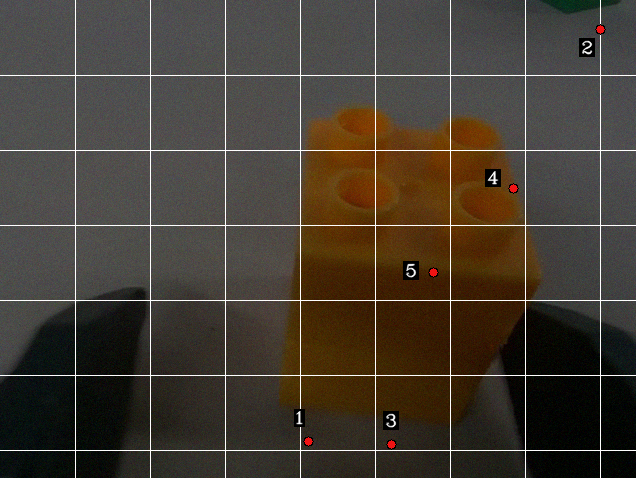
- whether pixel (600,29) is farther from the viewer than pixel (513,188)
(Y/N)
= Y
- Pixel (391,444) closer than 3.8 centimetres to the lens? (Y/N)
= N
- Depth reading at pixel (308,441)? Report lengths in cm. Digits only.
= 9
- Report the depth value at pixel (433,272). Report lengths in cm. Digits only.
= 7
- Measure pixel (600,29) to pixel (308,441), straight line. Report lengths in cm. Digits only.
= 20
